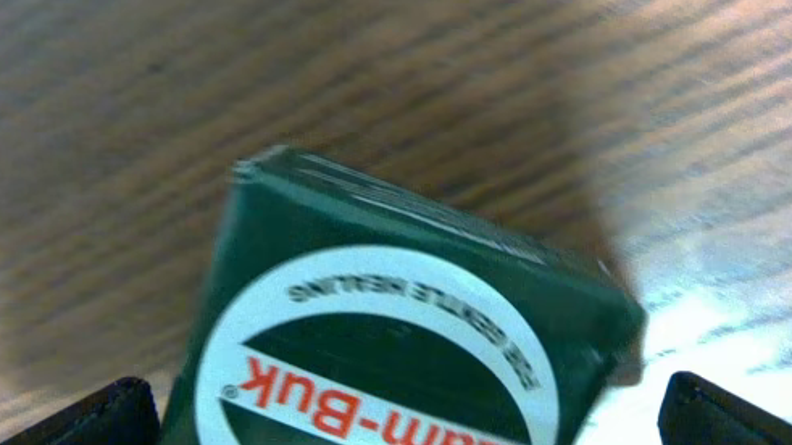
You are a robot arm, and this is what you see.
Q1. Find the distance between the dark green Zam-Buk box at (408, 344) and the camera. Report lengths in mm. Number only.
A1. 76

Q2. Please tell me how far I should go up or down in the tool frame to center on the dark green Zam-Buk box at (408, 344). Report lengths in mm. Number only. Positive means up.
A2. 22

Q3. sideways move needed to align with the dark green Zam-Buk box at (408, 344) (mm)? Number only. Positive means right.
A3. 3

